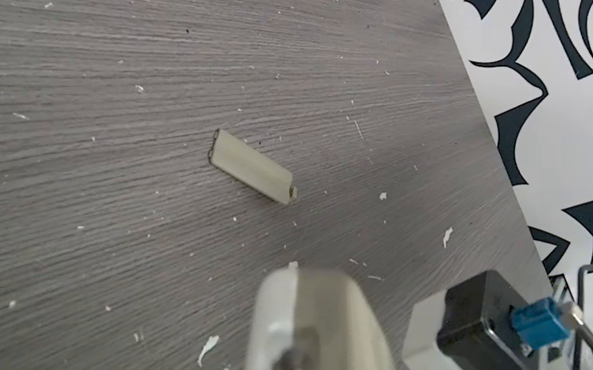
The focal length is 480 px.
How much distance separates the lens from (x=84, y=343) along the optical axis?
0.201 m

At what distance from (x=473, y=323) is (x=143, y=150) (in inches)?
6.67

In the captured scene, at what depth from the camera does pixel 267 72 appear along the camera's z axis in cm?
33.9

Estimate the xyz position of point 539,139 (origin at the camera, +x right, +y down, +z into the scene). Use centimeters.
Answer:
(38.2, -6.8, 72.3)

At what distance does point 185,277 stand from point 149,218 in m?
0.032

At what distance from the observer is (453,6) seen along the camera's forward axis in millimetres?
767

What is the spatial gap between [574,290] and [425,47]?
429mm

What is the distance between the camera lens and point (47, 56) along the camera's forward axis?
221mm

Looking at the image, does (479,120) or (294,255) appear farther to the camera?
(479,120)

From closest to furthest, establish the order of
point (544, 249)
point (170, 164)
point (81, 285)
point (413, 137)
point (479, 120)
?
1. point (81, 285)
2. point (170, 164)
3. point (413, 137)
4. point (479, 120)
5. point (544, 249)

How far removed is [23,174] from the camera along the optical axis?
201 mm

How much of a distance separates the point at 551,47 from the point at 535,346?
628 mm

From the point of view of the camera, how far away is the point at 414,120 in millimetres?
508

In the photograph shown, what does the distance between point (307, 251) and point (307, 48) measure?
0.163 meters

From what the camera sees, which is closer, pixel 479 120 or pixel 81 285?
pixel 81 285

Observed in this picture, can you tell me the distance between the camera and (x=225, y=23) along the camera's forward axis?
0.319 m

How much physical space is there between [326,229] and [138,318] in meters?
0.150

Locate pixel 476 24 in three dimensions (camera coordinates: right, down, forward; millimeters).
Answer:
(298, -247, 751)

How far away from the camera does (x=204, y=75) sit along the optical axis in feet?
0.956

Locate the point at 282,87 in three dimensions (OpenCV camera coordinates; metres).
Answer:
(-0.009, -0.068, 0.347)

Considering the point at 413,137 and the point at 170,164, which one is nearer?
the point at 170,164

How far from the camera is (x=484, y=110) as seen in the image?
76.6 cm

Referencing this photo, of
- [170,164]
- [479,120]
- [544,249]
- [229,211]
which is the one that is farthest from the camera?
[544,249]
